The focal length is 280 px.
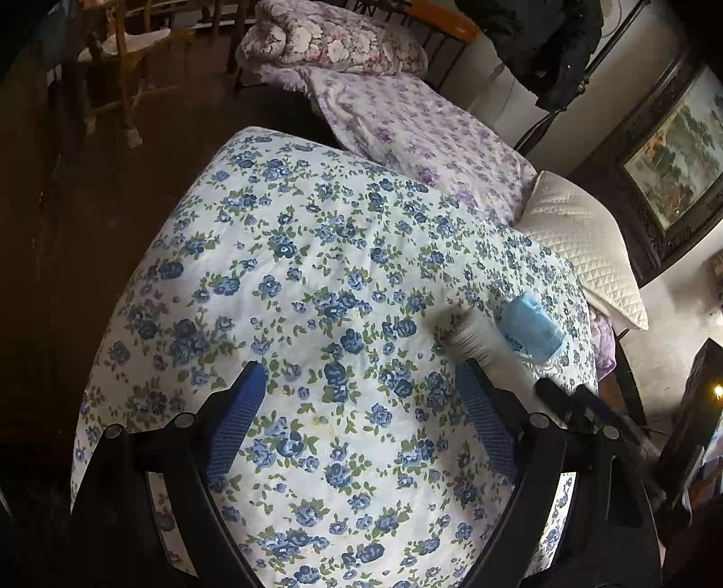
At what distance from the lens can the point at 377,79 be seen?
37.21 inches

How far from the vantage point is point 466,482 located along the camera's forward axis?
150 millimetres

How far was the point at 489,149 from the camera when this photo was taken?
35.17 inches

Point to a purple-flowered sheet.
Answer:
[420,136]

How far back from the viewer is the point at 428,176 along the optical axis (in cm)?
56.9

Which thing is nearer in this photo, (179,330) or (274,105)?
(179,330)

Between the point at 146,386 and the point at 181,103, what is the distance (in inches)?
58.99

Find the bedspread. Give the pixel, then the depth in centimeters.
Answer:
(293,272), 18.3 centimeters

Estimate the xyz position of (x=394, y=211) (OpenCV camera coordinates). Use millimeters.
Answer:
(30, -71, 245)

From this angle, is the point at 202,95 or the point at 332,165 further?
the point at 202,95

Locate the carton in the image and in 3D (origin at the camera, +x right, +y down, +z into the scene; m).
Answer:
(474,339), at (0.081, 0.036, 0.188)

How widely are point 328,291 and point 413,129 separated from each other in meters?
0.74

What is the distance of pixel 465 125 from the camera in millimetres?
932

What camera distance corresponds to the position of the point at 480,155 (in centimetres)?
84.4

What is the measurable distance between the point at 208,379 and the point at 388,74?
134.5cm

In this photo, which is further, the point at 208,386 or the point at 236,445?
the point at 208,386

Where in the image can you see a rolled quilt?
(334, 40)

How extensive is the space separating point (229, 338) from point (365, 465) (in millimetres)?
110

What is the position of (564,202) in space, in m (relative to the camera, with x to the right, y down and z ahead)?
(0.632, -0.273, 0.671)

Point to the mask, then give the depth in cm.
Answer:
(532, 328), 20.1 cm

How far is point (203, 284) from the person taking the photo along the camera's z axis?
0.514 ft

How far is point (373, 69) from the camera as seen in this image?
0.92 metres

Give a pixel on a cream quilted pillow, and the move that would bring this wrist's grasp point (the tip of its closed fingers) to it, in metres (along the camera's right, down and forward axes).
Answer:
[582,244], offset (0.501, -0.138, 0.349)
